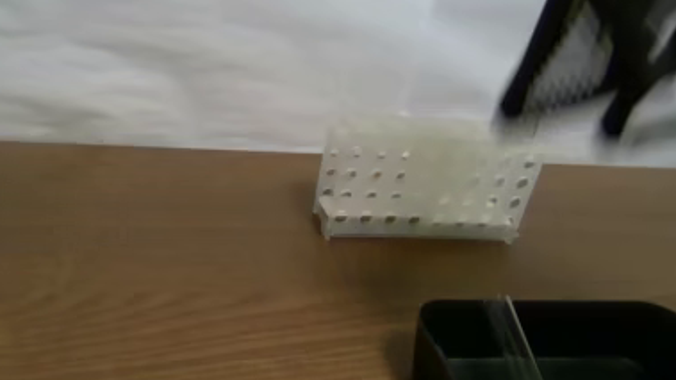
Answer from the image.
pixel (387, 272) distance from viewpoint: 47.5 cm.
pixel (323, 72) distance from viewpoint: 63.3 cm.
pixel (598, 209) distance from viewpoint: 66.4 cm.
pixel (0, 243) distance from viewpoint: 40.6 cm.
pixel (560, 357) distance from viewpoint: 41.2 cm.
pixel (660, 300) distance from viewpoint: 51.3 cm.
